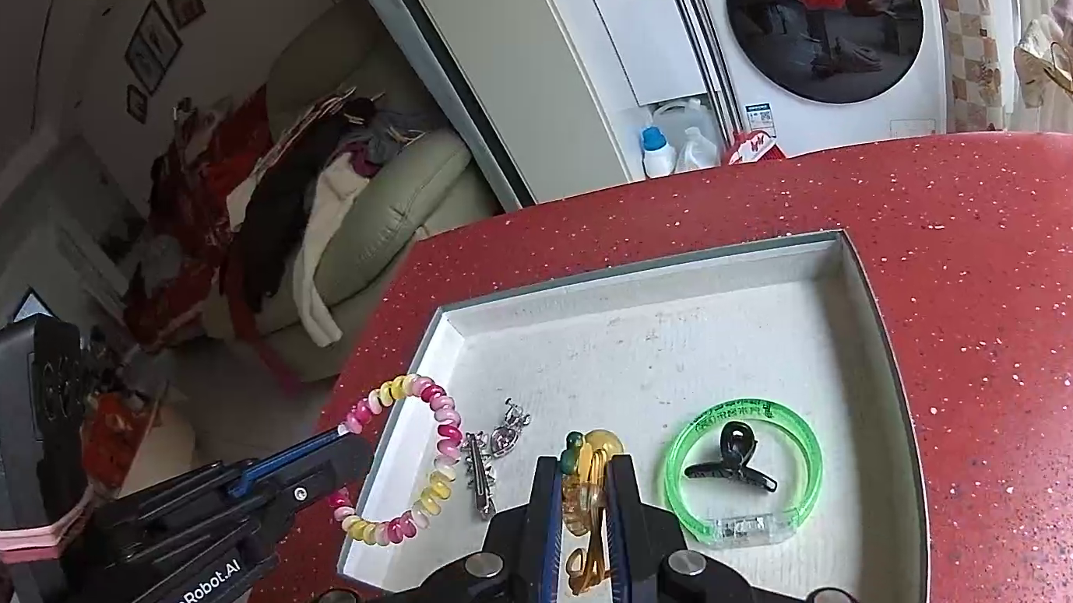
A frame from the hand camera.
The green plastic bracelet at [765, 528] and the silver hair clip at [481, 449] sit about 173 mm from each other.
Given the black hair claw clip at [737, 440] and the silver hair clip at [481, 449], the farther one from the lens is the silver hair clip.
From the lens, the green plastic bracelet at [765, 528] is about 189 mm away.
